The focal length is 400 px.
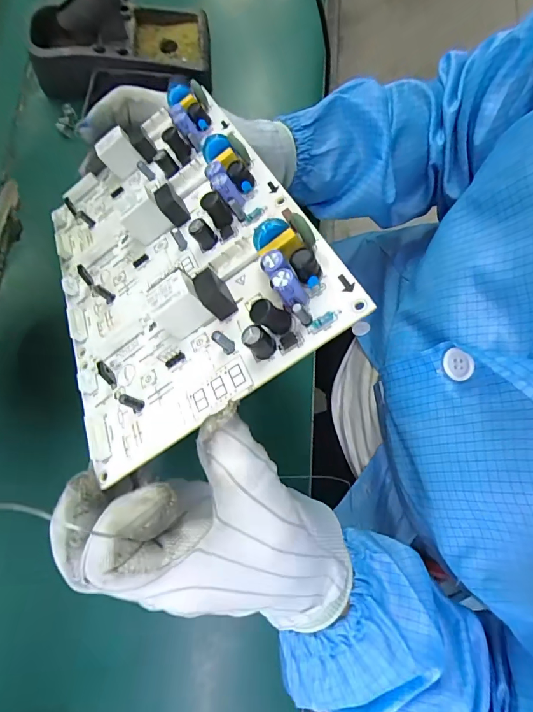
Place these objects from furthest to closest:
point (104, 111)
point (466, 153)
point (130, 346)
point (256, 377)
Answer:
point (466, 153), point (104, 111), point (130, 346), point (256, 377)

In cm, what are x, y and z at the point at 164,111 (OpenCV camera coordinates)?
(-6.9, -16.5, 27.2)

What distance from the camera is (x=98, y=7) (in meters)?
0.370

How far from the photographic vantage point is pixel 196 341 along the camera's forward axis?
7.39 inches

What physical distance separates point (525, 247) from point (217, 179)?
16.9 centimetres

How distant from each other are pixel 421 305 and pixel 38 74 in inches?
16.66

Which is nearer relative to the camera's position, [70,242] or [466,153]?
[70,242]

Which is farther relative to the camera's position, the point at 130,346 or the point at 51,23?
the point at 51,23

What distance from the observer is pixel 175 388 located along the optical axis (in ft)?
0.600

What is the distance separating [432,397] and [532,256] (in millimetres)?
96

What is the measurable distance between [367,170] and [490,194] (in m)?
0.123

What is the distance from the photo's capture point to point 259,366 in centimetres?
16.7

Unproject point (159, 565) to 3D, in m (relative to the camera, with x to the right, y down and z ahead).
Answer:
(-0.044, 0.086, 0.164)

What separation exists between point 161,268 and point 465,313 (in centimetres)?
18.2

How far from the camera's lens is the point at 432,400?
25.3 cm

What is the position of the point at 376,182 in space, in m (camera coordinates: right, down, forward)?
(0.089, -0.141, 0.327)

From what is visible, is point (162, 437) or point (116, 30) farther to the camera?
point (116, 30)

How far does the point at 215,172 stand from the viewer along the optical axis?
0.660 ft

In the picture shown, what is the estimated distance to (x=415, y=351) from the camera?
0.274 meters

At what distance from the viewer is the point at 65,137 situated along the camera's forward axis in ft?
1.306

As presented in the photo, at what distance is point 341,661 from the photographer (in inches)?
8.15

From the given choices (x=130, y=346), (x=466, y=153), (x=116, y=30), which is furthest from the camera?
(x=116, y=30)

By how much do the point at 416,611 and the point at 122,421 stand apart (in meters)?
0.188
